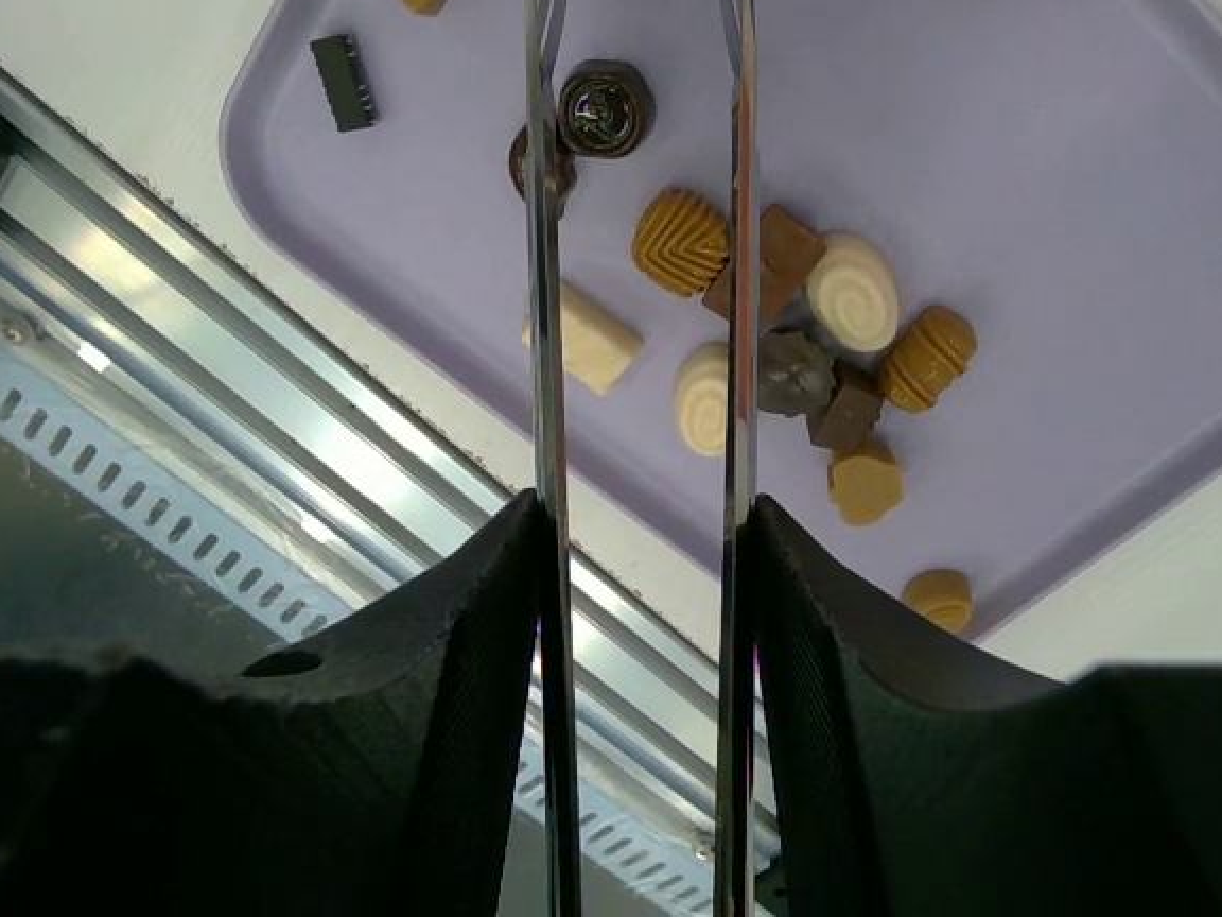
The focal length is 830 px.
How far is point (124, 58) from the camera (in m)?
0.254
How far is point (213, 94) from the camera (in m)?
0.257
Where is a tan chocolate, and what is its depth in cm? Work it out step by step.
Position in the image: (938, 349)
Edge pixels: (893, 402), (962, 318)
Apparent size = sqrt((962 - 893)**2 + (402 - 318)**2) = 109 px
True size ~ 3.3 cm
Distance from the camera = focal length * true size / apparent size = 830 * 3.3 / 109 = 25.1 cm
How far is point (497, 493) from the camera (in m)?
0.313
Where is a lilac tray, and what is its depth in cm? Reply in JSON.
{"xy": [1070, 162], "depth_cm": 23.6}
